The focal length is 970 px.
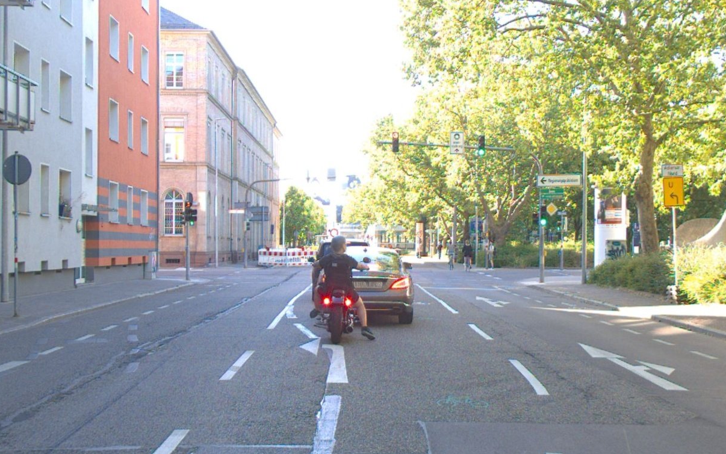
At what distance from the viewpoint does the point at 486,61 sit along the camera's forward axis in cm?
3774

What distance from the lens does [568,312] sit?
23018 millimetres

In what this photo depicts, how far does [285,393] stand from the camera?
10001mm

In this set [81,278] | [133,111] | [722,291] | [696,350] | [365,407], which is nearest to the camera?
[365,407]

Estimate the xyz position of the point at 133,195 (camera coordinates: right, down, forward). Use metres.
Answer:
(-8.78, -1.16, 37.33)

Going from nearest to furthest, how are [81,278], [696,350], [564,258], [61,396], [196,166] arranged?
[61,396], [696,350], [81,278], [196,166], [564,258]

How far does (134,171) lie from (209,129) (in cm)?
2429

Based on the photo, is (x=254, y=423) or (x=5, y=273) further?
(x=5, y=273)

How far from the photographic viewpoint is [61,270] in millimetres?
28920

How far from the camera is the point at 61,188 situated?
92.2 feet

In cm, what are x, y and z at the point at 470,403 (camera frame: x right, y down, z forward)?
(106, 165, 952)

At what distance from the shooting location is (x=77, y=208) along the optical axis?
1168 inches

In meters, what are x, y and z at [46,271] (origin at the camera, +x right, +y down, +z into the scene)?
(-8.84, 1.20, 27.22)

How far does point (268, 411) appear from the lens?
8942 mm

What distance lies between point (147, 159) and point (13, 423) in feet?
104

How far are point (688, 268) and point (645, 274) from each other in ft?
11.6

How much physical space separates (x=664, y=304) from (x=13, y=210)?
16.5 meters

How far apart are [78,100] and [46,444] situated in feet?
77.9

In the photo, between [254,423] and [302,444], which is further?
[254,423]

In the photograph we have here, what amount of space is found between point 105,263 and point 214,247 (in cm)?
2885

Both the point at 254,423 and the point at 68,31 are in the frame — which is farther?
the point at 68,31

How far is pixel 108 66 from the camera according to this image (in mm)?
33444

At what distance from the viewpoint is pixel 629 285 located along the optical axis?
3144cm
